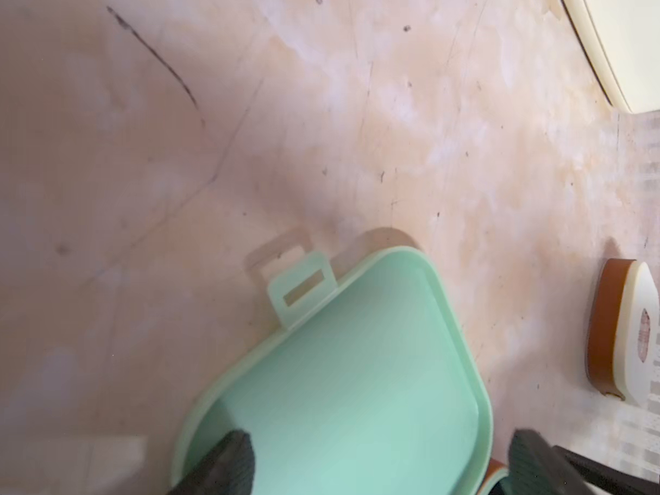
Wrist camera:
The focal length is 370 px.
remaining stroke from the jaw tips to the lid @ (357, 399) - 0.03 meters
